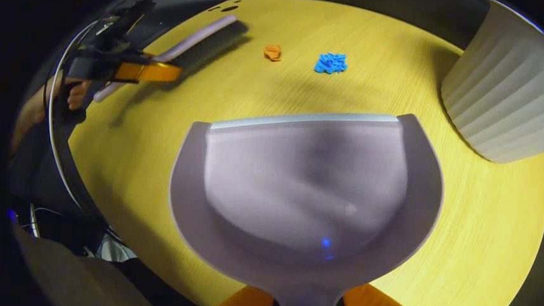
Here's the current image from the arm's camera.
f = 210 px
- How much distance lies between the point at 254,290 and the dustpan at 304,191, point to point in mm? Use a full sentence.
- The dustpan at 304,191 lies at a distance from the point at 254,290 of about 98 millimetres.
- i need the depth for the dustpan at 304,191
I need it in mm. Use a full sentence.
- From the lens, the dustpan at 304,191 is about 164 millimetres away.
- Distance from camera: which is greater, the point at 461,248 or the point at 311,294? Use a full sentence.
- As for the point at 461,248 and the point at 311,294, the farther away is the point at 461,248.
- is the point at 444,264 more distant from the lens than the point at 382,101
- No
- For the point at 273,101 and the point at 184,177, which is farther from the camera? Use a full sentence.
- Of the point at 273,101 and the point at 184,177, the more remote from the camera is the point at 273,101.
- What's the depth to the point at 254,290 in mm? Use a full sentence.
- The z-distance from the camera to the point at 254,290 is 96 millimetres.
- How far is the point at 461,248 to the point at 444,264 in mm? Use a full sentence.
- Measured point to point, the point at 461,248 and the point at 444,264 are 33 millimetres apart.
- Between the point at 311,294 and the point at 273,101, what's the distance in mm? Use a full sentence.
- Measured in 3D, the distance from the point at 311,294 to the point at 273,101 is 228 millimetres.
